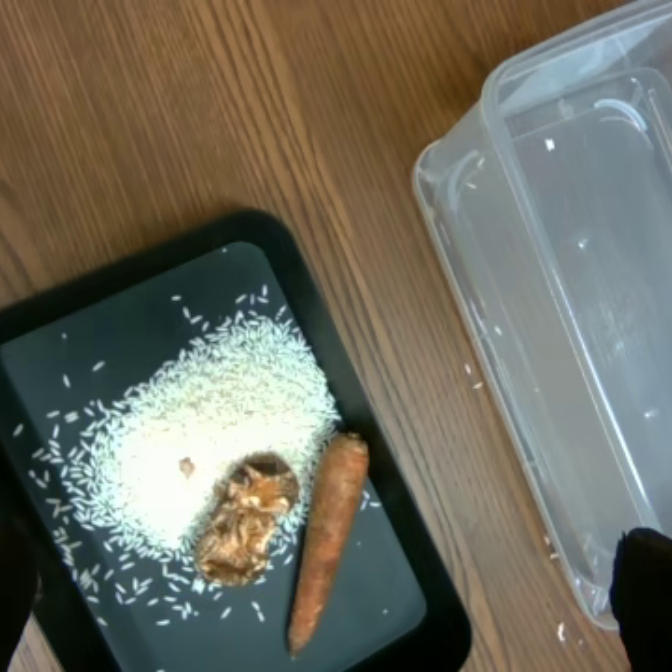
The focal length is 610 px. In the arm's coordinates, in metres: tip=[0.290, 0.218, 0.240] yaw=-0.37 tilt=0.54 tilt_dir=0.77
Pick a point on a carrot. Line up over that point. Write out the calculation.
Carrot: pixel (348, 456)
Where the gripper would land: (218, 411)
Gap right in the image ≈ 0.067 m
Gap up in the image ≈ -0.023 m
Image right, in the arm's axes = (cos(yaw), sin(yaw)) = (cos(-0.37), sin(-0.37)) = (0.932, -0.362)
Image up, in the arm's axes = (-sin(yaw), cos(yaw)) = (0.362, 0.932)
Move = gap right × image right + gap up × image up = 0.067 × (0.932, -0.362) + (-0.023) × (0.362, 0.932) = (0.054, -0.046) m
New position = tip + move = (0.290, 0.218) + (0.054, -0.046) = (0.344, 0.172) m
Length of the move = √(0.054² + (-0.046)²) = 0.071 m
Lined up already (within 0.02 m)? 0.071 ≥ 0.02, so no
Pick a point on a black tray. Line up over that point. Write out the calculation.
Black tray: pixel (107, 318)
Where the gripper would land: (218, 411)
Gap right in the image ≈ -0.059 m
Gap up in the image ≈ 0.049 m
Image right, in the arm's axes = (cos(yaw), sin(yaw)) = (cos(-0.37), sin(-0.37)) = (0.932, -0.362)
Image up, in the arm's axes = (-sin(yaw), cos(yaw)) = (0.362, 0.932)
Move = gap right × image right + gap up × image up = -0.059 × (0.932, -0.362) + 0.049 × (0.362, 0.932) = (-0.037, 0.067) m
New position = tip + move = (0.290, 0.218) + (-0.037, 0.067) = (0.253, 0.285) m
Length of the move = √((-0.037)² + 0.067²) = 0.077 m
Lined up already (within 0.02 m)? 0.077 ≥ 0.02, so no
